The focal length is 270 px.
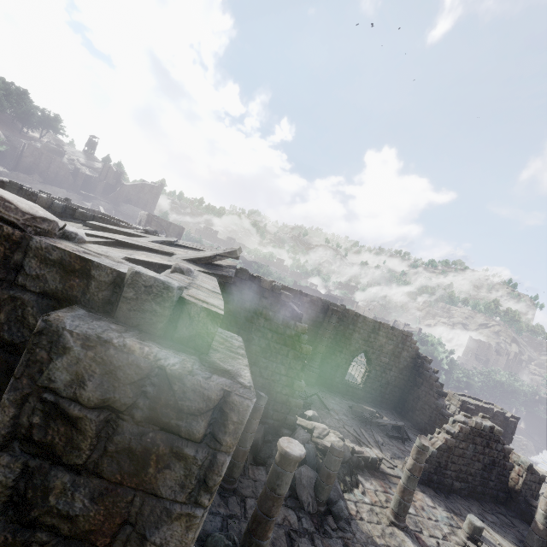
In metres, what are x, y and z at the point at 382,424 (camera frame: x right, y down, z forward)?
(7.81, 10.82, 19.61)

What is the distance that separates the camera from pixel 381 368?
23.8 m

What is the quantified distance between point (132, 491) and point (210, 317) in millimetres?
1080

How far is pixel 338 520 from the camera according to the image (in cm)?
967

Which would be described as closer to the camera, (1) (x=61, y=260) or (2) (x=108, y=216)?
(1) (x=61, y=260)

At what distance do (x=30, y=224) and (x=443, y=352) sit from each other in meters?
75.4

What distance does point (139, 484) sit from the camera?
1578 millimetres

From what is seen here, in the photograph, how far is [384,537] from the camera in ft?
31.8

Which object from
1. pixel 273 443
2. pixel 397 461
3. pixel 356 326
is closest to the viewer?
pixel 273 443

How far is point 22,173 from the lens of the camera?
59344mm

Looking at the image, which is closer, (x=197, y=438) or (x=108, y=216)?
(x=197, y=438)

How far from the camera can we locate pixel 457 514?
1273cm

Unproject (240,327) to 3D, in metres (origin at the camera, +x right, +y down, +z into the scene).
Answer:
(-1.44, 2.38, 11.98)

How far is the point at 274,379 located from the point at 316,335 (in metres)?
10.9

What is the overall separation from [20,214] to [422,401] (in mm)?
27254

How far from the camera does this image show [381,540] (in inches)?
374

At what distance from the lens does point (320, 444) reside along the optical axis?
12.4 m

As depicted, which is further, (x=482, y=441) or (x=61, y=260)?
(x=482, y=441)

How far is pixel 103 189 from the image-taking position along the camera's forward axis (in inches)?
2997

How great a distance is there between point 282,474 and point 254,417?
11.6 ft

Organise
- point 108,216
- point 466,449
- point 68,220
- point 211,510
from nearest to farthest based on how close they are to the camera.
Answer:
point 211,510 → point 68,220 → point 466,449 → point 108,216

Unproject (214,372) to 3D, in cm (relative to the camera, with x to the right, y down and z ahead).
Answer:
(-37, 62, 172)

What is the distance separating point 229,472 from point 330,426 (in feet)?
30.1
